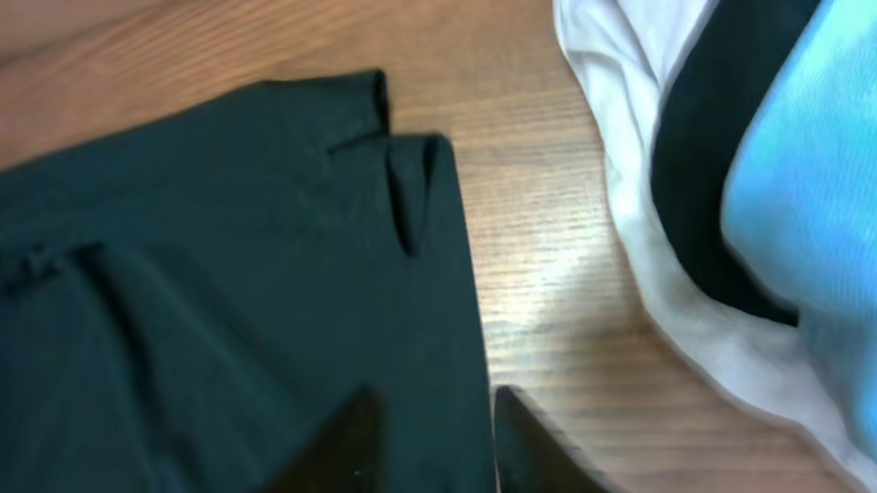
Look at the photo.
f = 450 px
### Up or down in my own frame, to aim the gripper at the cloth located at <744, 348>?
Down.

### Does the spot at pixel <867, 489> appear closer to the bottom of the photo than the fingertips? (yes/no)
Yes.

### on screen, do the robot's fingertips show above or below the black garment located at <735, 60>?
Below.

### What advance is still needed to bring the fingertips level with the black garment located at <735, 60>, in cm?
~4.4 centimeters.

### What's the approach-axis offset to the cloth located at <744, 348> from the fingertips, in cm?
~4.7 centimeters.

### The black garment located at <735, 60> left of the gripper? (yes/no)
No.

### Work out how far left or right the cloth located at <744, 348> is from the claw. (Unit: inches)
Right 4.0 inches.

